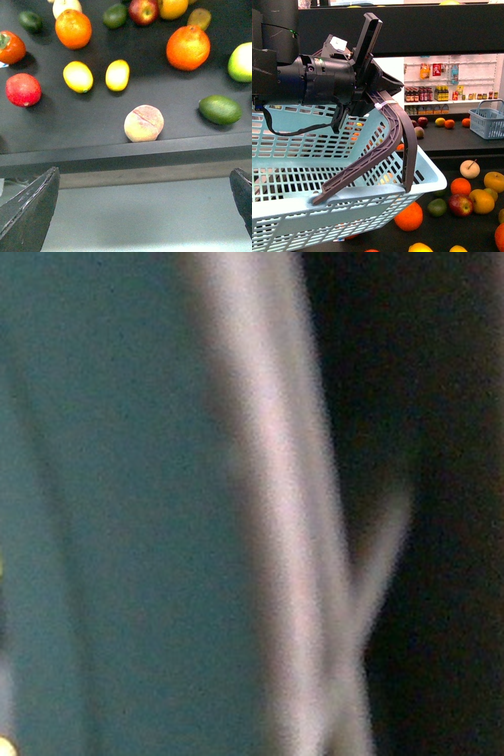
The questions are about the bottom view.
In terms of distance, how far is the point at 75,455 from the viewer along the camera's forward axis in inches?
2.48

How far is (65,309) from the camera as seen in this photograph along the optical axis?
6.0 centimetres

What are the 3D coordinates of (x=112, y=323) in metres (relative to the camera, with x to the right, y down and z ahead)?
(-0.010, -0.013, 0.060)

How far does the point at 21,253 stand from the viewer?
0.060 meters

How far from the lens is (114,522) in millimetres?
63

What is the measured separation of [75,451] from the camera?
0.063 meters

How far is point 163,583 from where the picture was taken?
63 mm

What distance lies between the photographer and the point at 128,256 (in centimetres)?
5.8

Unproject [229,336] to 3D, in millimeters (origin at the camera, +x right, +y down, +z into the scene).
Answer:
(-2, -12, 60)

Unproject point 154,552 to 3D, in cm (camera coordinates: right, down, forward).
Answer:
(-0.8, 0.4, 6.3)

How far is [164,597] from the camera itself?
64 millimetres

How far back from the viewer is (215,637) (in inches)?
2.50
